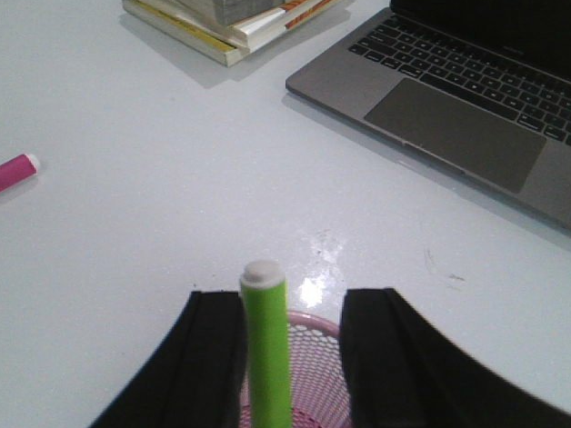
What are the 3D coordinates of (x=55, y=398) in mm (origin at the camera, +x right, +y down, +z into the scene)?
(-119, 95, 235)

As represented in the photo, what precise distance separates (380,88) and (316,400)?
30.5cm

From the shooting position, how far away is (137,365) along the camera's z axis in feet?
0.818

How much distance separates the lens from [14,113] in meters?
0.370

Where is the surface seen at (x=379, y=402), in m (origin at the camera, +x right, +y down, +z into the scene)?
(0.016, 0.032, 0.078)

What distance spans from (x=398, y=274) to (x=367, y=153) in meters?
0.118

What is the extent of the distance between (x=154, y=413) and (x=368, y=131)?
34.3 centimetres

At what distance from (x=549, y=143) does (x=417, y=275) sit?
0.192m

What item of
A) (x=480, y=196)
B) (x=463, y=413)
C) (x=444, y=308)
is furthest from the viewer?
(x=480, y=196)

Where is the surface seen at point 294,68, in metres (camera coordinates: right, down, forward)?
(0.009, -0.146, 0.446)

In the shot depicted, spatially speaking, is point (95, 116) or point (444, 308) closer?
point (444, 308)

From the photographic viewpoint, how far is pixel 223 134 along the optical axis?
374 mm

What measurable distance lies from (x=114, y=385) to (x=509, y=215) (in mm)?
294

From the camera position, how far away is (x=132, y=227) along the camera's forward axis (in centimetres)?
30.7

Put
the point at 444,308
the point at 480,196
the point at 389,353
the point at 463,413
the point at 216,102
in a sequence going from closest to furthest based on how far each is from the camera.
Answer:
the point at 463,413 < the point at 389,353 < the point at 444,308 < the point at 480,196 < the point at 216,102

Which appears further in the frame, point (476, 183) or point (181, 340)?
point (476, 183)

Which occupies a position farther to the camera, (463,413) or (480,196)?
(480,196)

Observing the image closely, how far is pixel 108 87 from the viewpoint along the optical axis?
0.402m

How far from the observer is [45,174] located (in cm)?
33.1

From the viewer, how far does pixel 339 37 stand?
1.613 feet

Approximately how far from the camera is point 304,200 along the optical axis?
335 millimetres

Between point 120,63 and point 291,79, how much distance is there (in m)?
0.165

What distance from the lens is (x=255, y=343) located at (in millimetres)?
122
